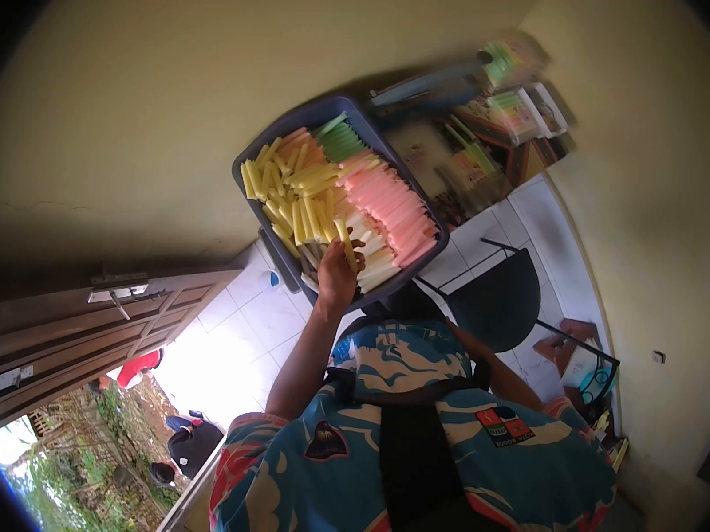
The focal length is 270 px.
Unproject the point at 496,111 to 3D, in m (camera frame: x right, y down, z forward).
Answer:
(0.457, -0.513, 0.704)

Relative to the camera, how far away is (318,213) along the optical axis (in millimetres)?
660

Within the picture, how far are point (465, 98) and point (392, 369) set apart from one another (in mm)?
830

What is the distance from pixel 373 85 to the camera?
604 millimetres

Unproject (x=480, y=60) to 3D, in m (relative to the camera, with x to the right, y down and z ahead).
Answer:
(0.327, -0.557, 0.519)

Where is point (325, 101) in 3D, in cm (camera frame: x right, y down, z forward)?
(-8.3, -42.8, 61.3)

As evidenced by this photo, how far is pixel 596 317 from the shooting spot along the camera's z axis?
3.765 feet

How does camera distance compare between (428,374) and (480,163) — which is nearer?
(428,374)

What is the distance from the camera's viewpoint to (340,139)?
2.292 feet

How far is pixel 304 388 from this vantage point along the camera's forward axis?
0.436 meters

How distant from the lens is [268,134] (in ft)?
2.045

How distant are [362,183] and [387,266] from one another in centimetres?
20.3

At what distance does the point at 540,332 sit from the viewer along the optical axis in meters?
1.425

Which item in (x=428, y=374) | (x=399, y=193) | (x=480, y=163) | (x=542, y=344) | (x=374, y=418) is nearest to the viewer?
(x=374, y=418)

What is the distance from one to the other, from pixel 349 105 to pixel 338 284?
0.491 metres

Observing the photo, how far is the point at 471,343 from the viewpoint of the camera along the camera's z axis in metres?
0.590

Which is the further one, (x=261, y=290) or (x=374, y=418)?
(x=261, y=290)

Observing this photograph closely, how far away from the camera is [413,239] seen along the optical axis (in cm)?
62.1

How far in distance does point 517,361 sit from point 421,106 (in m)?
1.567

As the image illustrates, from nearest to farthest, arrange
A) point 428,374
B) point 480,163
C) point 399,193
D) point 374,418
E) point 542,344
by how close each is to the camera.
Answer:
point 374,418, point 428,374, point 399,193, point 480,163, point 542,344

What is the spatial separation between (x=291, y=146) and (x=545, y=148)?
2.812ft

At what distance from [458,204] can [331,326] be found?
0.523 meters

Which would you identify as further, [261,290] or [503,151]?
[261,290]
